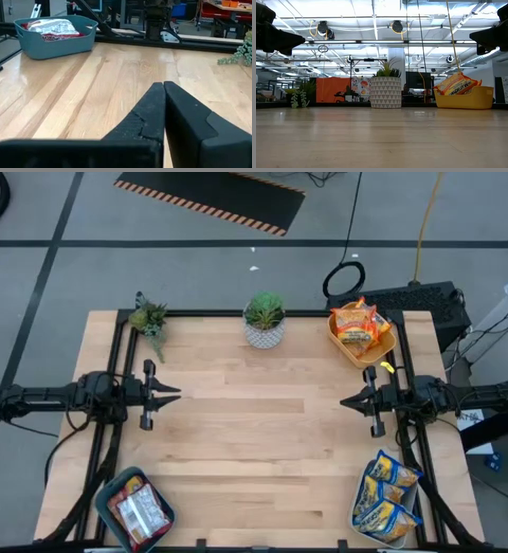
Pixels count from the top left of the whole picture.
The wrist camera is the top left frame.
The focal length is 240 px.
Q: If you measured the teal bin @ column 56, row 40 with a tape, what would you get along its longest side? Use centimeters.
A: It measures roughly 19.0 centimeters.
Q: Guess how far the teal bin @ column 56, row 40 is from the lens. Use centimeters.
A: Its depth is about 58.8 centimeters.
